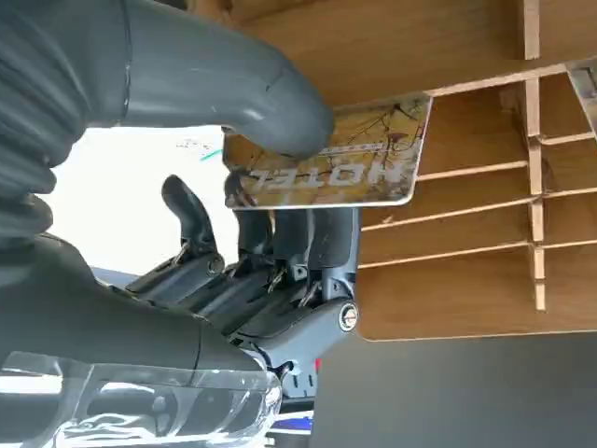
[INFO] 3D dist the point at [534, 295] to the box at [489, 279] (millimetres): 24
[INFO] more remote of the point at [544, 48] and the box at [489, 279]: box at [489, 279]
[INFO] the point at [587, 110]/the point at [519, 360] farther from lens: point at [519, 360]
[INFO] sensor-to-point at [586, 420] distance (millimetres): 242
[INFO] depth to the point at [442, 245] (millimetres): 181
